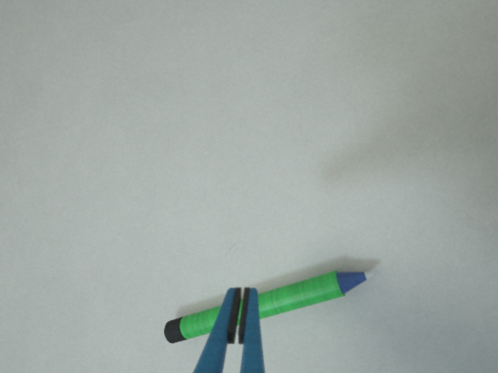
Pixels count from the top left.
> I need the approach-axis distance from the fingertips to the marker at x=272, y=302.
3.2 cm
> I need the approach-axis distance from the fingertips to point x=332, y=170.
6.3 cm
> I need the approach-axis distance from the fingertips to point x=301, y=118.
8.2 cm
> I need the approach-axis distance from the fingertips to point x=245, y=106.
9.7 cm
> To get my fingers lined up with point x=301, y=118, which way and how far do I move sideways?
Right 2.4 cm
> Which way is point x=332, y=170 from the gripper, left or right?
Right
